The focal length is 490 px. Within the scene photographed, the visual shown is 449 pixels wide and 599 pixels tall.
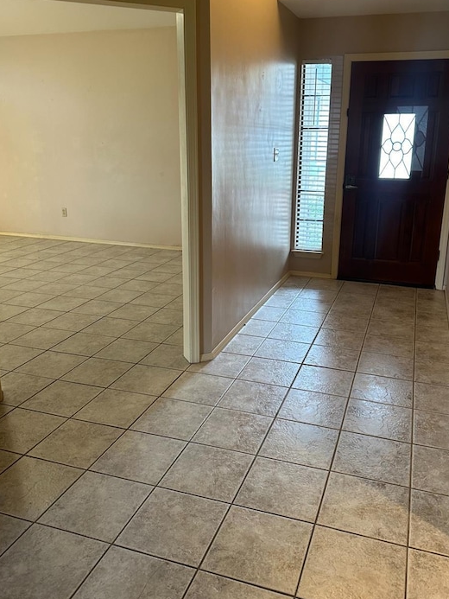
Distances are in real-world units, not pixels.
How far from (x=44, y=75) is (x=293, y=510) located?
240 inches

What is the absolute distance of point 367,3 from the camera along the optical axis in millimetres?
3722

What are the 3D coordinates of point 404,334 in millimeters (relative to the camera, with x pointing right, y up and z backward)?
(1302, -254, -3537)

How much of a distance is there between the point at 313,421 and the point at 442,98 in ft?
10.5

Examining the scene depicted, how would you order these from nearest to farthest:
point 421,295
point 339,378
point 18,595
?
point 18,595
point 339,378
point 421,295

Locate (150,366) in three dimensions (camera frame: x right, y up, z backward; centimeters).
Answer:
(-45, -41, -308)

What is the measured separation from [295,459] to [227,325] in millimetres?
1338

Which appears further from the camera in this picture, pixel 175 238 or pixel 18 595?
pixel 175 238

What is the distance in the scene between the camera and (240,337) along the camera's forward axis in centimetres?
351

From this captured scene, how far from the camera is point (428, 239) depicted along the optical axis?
4490 mm

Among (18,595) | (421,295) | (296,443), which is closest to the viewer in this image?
(18,595)

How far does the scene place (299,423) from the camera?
97.2 inches

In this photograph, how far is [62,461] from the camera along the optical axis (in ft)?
7.24

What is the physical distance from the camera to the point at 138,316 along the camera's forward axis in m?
3.92

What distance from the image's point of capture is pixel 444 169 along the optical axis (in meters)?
4.28

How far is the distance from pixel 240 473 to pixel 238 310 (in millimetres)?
1619

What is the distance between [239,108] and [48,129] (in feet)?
13.3

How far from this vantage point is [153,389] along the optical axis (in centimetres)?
281

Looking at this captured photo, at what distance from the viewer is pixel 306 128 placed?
4.61 meters

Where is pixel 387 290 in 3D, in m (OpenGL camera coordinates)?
(1.52, 0.08, -4.54)

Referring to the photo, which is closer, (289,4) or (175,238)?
(289,4)

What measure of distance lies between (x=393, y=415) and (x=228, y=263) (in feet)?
4.61

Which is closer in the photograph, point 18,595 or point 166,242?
point 18,595
